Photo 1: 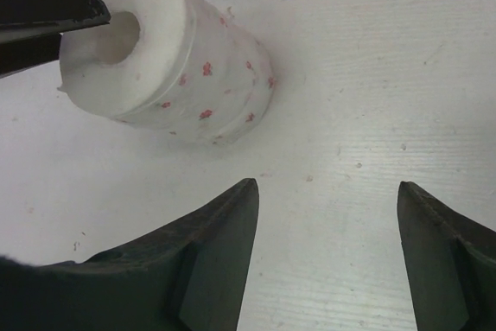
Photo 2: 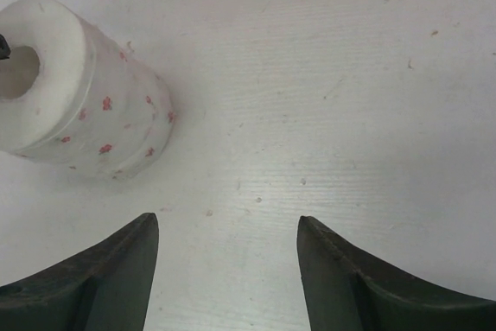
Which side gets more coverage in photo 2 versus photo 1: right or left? right
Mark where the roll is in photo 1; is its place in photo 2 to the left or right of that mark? left
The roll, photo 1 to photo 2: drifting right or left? left
